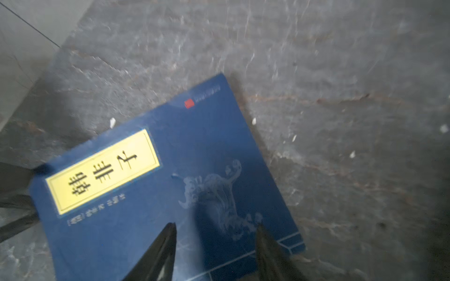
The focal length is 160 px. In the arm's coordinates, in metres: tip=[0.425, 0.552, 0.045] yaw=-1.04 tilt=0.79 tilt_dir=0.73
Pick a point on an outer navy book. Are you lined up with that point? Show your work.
Outer navy book: pixel (177, 167)
Going straight down, the gripper lands at: (221, 226)
Offset right in the image ≈ -0.034 m
Offset up in the image ≈ 0.037 m
Image right, in the arm's axes = (cos(yaw), sin(yaw)) = (cos(-1.04), sin(-1.04)) = (0.506, -0.862)
Image up, in the arm's axes = (-sin(yaw), cos(yaw)) = (0.862, 0.506)
Move = offset right · image right + offset up · image up = -0.034 · (0.506, -0.862) + 0.037 · (0.862, 0.506) = (0.015, 0.048) m
Target = tip + move = (0.425, 0.552) + (0.015, 0.048) = (0.440, 0.600) m
Distance to move = √(0.015² + 0.048²) = 0.050 m
Lined up (within 0.02 m)? 0.050 ≥ 0.02, so no
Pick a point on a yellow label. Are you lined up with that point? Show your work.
Yellow label: pixel (124, 161)
Going straight down, the gripper lands at: (221, 226)
Offset right in the image ≈ -0.078 m
Offset up in the image ≈ 0.042 m
Image right, in the arm's axes = (cos(yaw), sin(yaw)) = (cos(-1.04), sin(-1.04)) = (0.506, -0.862)
Image up, in the arm's axes = (-sin(yaw), cos(yaw)) = (0.862, 0.506)
Move = offset right · image right + offset up · image up = -0.078 · (0.506, -0.862) + 0.042 · (0.862, 0.506) = (-0.003, 0.088) m
Target = tip + move = (0.425, 0.552) + (-0.003, 0.088) = (0.422, 0.640) m
Distance to move = √((-0.003)² + 0.088²) = 0.088 m
Lined up (within 0.02 m)? 0.088 ≥ 0.02, so no
